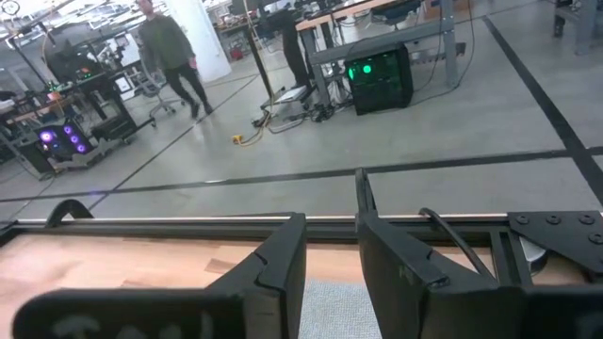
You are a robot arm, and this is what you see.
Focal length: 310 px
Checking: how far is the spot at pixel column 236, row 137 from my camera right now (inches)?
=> I'd estimate 124.1 inches.
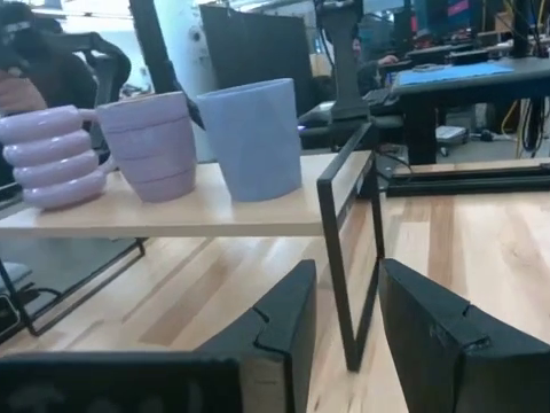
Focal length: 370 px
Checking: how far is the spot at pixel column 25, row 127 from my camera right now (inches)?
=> I'd estimate 16.4 inches.
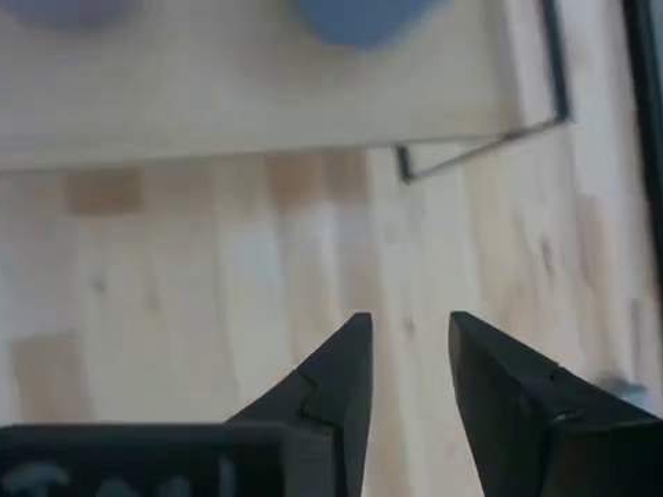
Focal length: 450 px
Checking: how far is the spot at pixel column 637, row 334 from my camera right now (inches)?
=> I'd estimate 17.5 inches.
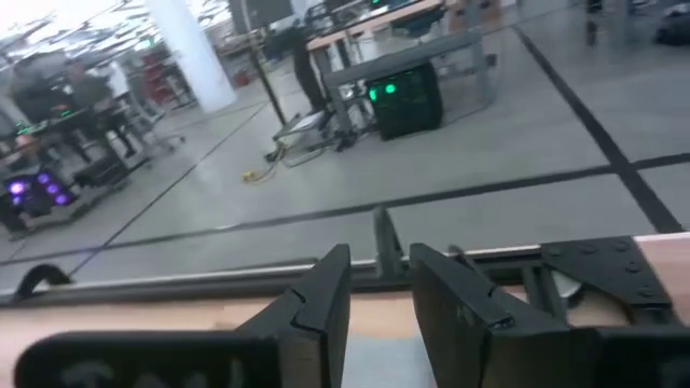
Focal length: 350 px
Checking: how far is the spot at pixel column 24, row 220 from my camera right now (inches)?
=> I'd estimate 151.8 inches.
